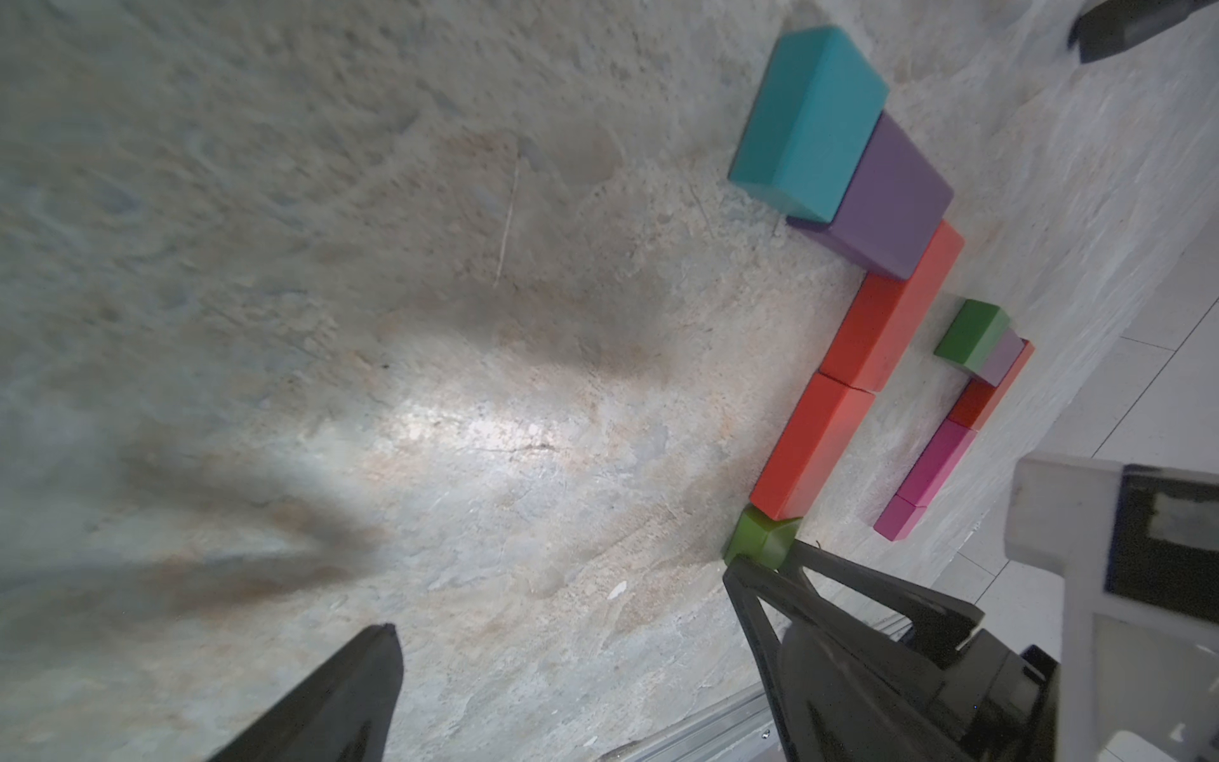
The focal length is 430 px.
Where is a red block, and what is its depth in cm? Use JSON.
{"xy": [832, 408], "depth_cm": 16.7}
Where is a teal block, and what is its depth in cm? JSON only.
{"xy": [823, 93], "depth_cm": 9.2}
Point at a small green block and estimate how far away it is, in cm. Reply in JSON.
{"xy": [979, 324], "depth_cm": 21.6}
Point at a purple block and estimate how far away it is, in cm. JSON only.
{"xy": [895, 202], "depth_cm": 12.4}
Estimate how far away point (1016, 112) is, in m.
0.165
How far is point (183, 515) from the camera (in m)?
0.076
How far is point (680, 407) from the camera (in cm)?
13.7
